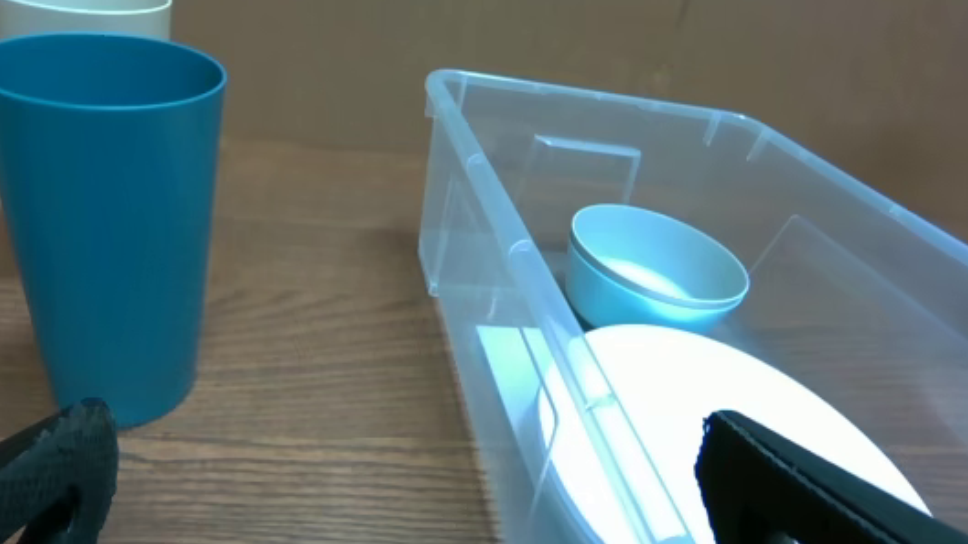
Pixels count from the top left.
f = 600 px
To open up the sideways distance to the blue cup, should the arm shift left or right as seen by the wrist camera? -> right
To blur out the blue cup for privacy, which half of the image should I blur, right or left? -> left
